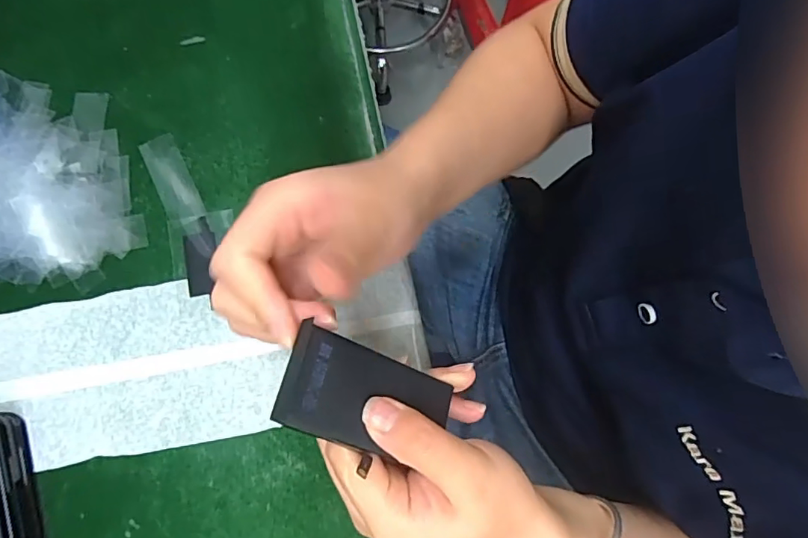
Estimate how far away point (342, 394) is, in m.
0.202
